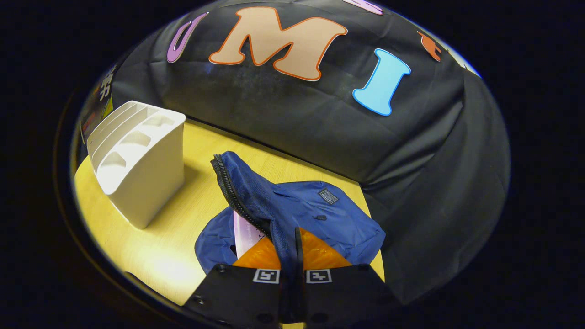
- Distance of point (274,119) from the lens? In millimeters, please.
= 490
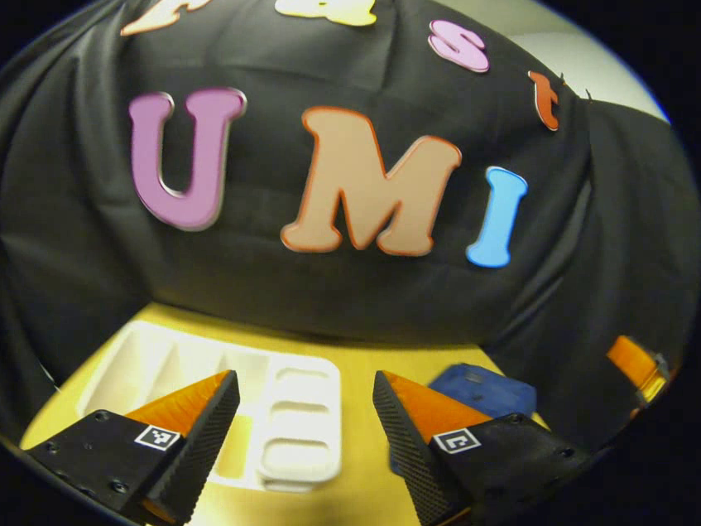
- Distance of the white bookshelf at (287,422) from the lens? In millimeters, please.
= 274
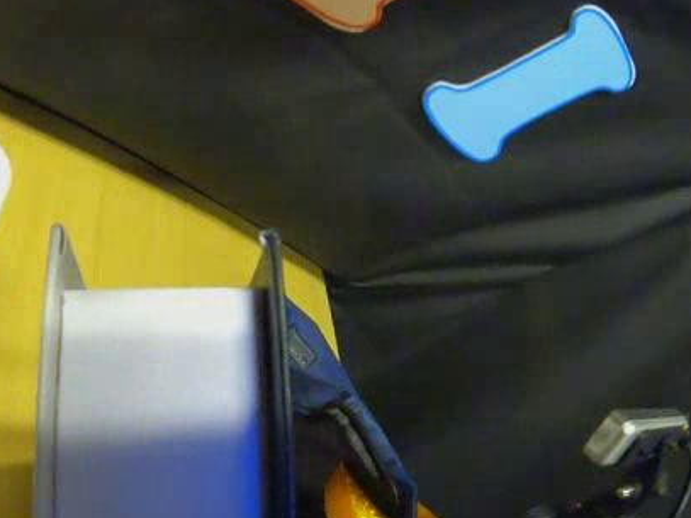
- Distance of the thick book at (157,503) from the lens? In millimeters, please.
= 79
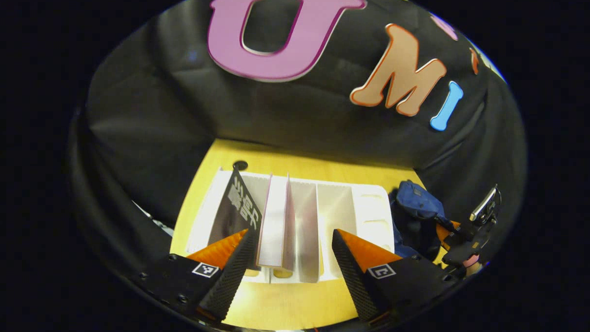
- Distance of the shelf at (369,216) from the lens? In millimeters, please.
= 294
